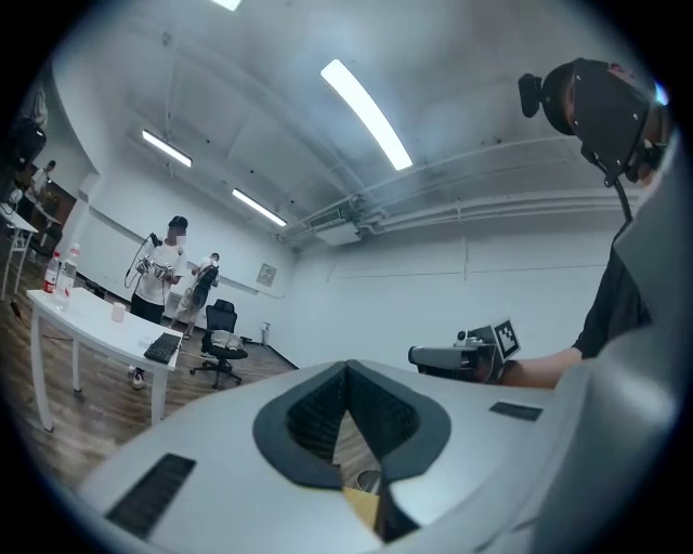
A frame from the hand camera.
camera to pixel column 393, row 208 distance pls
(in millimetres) 3007 millimetres
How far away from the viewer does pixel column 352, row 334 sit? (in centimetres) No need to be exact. 275 centimetres
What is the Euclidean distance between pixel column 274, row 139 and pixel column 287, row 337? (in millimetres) 4251 millimetres
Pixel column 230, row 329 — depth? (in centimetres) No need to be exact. 220 centimetres
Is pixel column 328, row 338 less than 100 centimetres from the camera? no
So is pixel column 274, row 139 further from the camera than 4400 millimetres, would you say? no
